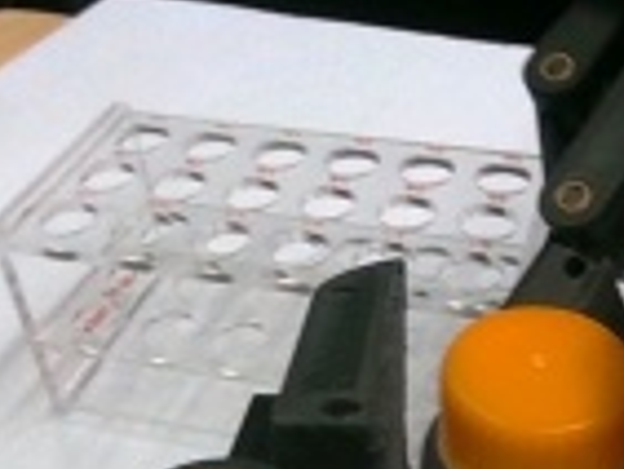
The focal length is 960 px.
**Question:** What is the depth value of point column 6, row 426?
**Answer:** 32.2 cm.

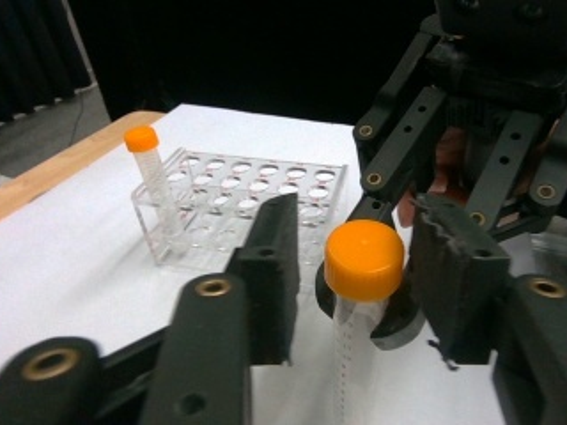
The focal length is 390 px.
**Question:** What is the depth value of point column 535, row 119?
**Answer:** 12.6 cm.

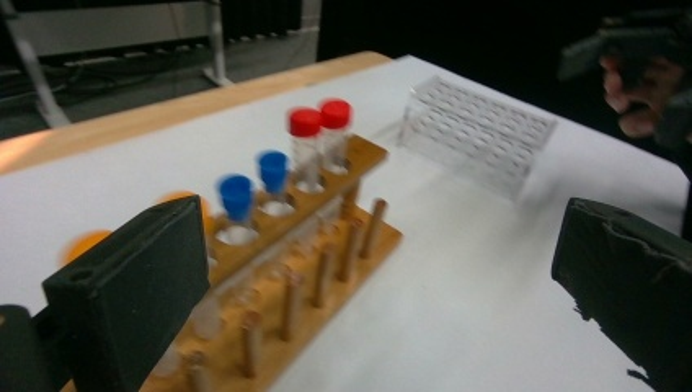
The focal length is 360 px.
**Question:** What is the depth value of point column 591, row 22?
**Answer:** 84.0 cm.

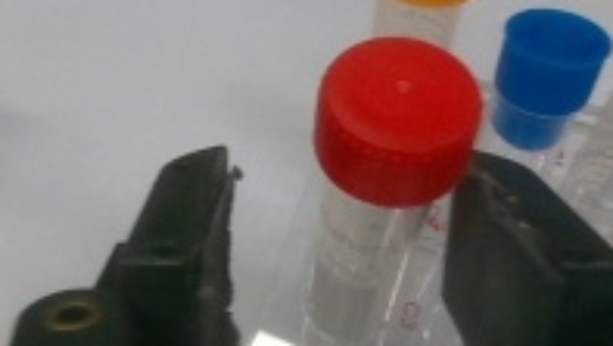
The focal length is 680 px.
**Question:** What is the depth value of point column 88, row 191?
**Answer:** 22.8 cm.

